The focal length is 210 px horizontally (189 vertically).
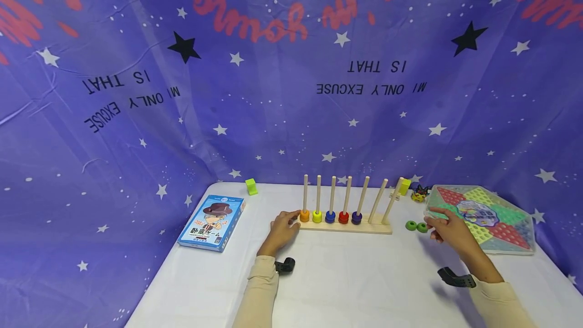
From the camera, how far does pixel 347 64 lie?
0.50m

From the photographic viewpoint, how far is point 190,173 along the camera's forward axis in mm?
705

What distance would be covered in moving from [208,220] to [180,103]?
38.0 centimetres

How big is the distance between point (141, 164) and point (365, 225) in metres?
0.61

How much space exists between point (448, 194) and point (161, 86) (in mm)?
922

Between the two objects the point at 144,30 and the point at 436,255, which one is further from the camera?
the point at 436,255

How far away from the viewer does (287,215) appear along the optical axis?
0.63m

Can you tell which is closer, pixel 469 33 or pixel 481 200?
pixel 469 33

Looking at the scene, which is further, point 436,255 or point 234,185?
point 234,185

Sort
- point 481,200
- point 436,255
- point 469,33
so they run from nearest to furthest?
1. point 469,33
2. point 436,255
3. point 481,200

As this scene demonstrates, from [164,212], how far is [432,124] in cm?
79.7

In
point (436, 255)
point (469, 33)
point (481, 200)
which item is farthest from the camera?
point (481, 200)

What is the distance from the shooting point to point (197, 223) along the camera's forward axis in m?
0.64

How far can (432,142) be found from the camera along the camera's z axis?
0.64 meters

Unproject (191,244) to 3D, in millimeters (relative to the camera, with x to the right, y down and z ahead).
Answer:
(-280, 247, 591)

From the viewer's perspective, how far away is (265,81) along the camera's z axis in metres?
0.52

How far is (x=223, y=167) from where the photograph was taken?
75.6cm

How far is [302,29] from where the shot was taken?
1.482 ft

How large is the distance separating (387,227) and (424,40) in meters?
0.53

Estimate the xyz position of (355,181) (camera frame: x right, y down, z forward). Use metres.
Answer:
(0.226, 0.069, 0.771)

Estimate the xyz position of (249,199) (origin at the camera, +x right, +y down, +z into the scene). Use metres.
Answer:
(-0.152, 0.139, 0.758)

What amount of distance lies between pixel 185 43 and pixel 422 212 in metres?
0.83

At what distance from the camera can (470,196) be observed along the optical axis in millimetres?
704
